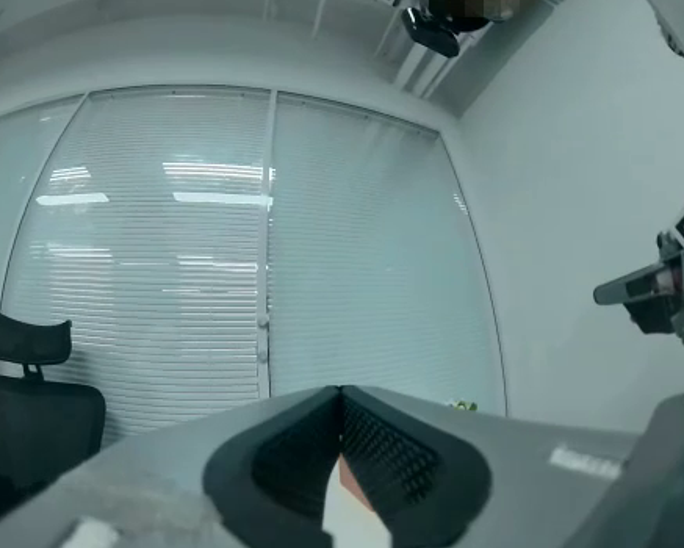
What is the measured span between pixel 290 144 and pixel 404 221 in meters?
0.595

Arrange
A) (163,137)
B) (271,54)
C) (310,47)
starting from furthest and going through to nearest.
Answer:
(310,47)
(271,54)
(163,137)

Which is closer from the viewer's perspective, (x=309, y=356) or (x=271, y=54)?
(x=309, y=356)

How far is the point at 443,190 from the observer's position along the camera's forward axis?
1.124 m

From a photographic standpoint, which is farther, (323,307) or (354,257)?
(354,257)

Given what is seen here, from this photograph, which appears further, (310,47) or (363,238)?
(310,47)

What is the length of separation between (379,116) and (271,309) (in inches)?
44.28

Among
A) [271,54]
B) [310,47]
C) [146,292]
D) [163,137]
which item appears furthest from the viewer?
[310,47]

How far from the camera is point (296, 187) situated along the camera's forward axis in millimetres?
873

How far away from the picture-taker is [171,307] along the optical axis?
2.092 ft

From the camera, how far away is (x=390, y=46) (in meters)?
1.233

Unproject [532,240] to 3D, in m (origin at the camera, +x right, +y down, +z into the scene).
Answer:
(0.869, -0.142, 0.914)

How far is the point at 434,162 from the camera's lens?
3.812 feet

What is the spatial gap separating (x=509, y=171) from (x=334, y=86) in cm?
102.1

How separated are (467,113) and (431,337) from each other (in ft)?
4.572

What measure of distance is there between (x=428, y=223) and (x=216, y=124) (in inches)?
40.83

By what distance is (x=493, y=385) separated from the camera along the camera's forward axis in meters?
0.942

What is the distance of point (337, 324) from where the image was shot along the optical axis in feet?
2.616

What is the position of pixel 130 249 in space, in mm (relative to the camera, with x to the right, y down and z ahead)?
(-707, -74, 620)

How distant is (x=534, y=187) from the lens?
890 mm

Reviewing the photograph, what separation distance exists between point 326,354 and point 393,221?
59.7 cm

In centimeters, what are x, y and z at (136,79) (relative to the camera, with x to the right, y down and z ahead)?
(-101.9, -97.4, 71.2)

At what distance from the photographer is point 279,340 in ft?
2.390
